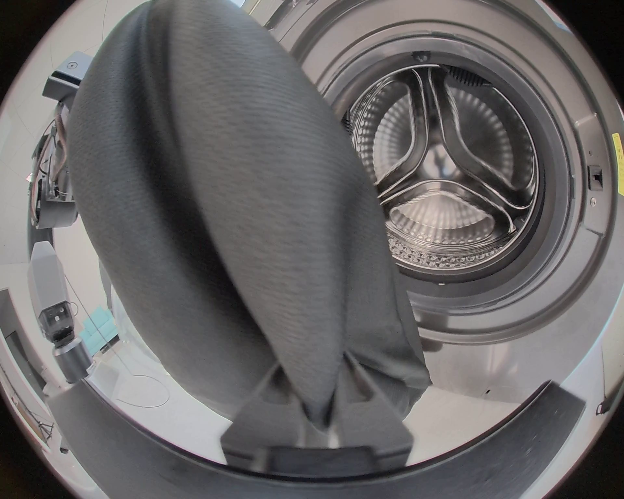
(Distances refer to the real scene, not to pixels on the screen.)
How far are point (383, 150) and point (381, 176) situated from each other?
74 millimetres

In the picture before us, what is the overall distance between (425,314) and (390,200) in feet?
1.175

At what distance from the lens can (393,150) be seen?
38.4 centimetres

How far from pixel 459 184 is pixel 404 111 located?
22.0 cm

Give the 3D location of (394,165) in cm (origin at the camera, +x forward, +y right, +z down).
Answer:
(39.9, 22.1, -22.6)

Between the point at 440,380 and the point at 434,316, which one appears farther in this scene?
the point at 440,380

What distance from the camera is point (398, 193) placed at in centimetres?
44.0

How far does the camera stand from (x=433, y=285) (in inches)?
9.03

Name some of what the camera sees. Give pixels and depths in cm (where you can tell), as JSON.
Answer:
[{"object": "garment", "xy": [215, 215]}, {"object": "drum", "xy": [448, 176], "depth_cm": 31.6}]

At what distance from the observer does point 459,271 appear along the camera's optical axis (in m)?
0.216

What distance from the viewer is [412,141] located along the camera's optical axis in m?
0.330

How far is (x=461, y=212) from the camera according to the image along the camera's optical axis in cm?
34.6

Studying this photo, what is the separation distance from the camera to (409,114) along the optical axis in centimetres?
30.3

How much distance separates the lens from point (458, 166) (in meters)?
0.289

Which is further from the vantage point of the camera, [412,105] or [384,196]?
[384,196]

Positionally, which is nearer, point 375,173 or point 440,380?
point 440,380

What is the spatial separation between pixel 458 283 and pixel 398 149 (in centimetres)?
35.4

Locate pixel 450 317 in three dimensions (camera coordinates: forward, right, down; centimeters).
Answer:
(19.1, 20.1, 9.9)
